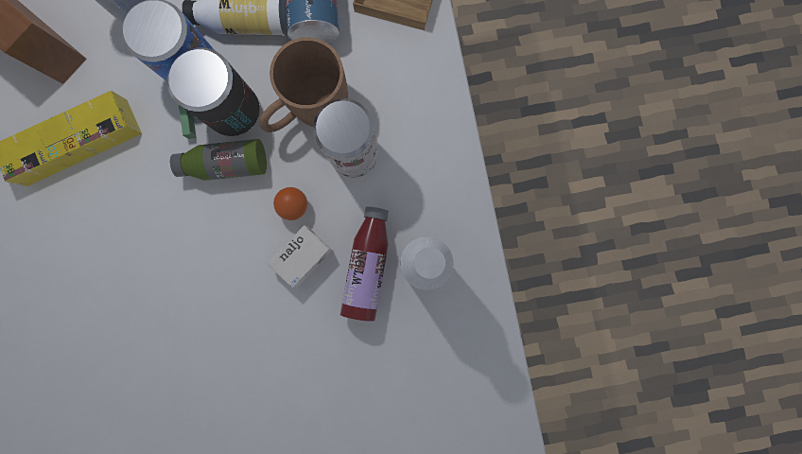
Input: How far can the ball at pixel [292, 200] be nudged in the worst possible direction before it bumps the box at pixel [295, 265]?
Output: 13 mm.
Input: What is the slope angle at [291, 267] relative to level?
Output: 0 degrees.
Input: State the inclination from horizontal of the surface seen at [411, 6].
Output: 0 degrees.
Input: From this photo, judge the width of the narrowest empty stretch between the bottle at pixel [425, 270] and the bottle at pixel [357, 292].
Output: 18 mm.
